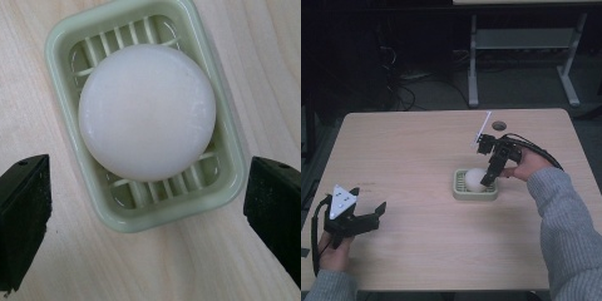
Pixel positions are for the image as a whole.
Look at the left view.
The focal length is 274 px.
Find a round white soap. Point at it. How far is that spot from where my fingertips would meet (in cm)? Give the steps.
Where the fingertips would meet: pixel (142, 166), depth ≈ 11.2 cm
Round white soap: pixel (147, 112), depth ≈ 12.1 cm
Forward = object depth − fingertip depth = 12.1 − 11.2 = 0.9 cm
Right of the fingertips ≈ 0.3 cm
Down from the fingertips ≈ -2.3 cm
Distance = √(forward² + right² + down²) = √(0.9² + 0.3² + (-2.3)²) = 2.5 cm
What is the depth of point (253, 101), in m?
0.173
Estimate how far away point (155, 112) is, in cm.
12.1
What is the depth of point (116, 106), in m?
0.123
